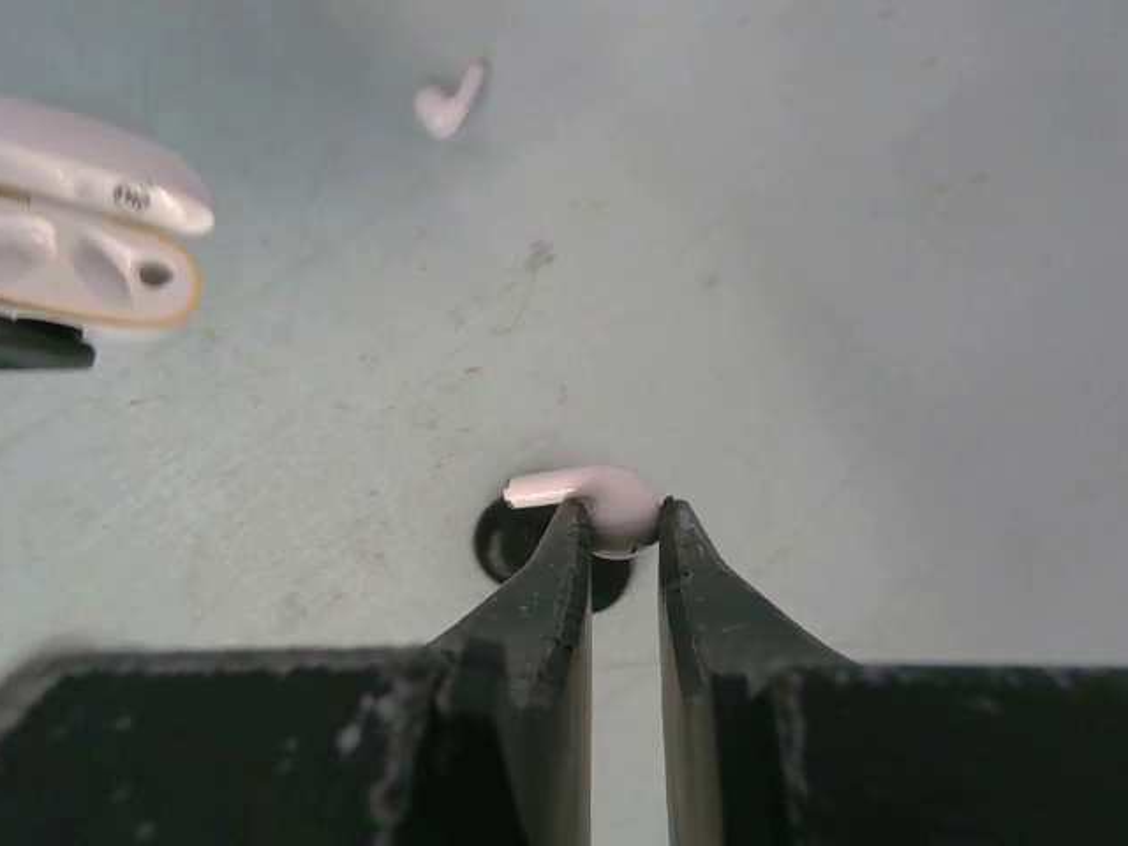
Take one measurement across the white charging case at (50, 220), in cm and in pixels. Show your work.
True span ~ 4.3 cm
Edge pixels: (34, 316), (70, 113)
Span in the image = sqrt((70 - 34)**2 + (316 - 113)**2) = 206 px
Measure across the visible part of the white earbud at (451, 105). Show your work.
True span ~ 2.4 cm
Edge pixels: (420, 121), (479, 92)
Span in the image = sqrt((479 - 420)**2 + (121 - 92)**2) = 66 px
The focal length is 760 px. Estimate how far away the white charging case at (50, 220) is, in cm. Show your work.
Depth = focal length * true span / span in the image = 760 * 4.3 / 206 = 15.9 cm
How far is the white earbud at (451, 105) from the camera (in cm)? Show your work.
Depth = focal length * true span / span in the image = 760 * 2.4 / 66 = 27.6 cm
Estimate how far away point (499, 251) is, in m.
0.297
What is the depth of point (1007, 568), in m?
0.371
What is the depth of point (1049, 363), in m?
0.360
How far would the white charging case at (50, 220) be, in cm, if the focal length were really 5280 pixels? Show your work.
Depth = focal length * true span / span in the image = 5280 * 4.3 / 206 = 110.2 cm
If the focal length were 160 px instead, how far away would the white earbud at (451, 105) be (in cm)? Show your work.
Depth = focal length * true span / span in the image = 160 * 2.4 / 66 = 5.8 cm
